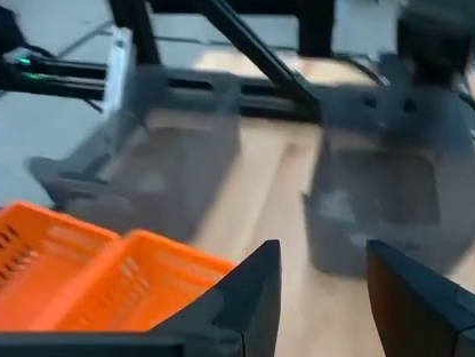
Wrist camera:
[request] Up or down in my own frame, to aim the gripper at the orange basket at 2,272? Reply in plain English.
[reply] Go down.
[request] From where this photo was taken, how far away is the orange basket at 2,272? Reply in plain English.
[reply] Roughly 12.0 inches from the viewpoint.
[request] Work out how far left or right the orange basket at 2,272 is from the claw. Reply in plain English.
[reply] Should be 9.9 inches left.
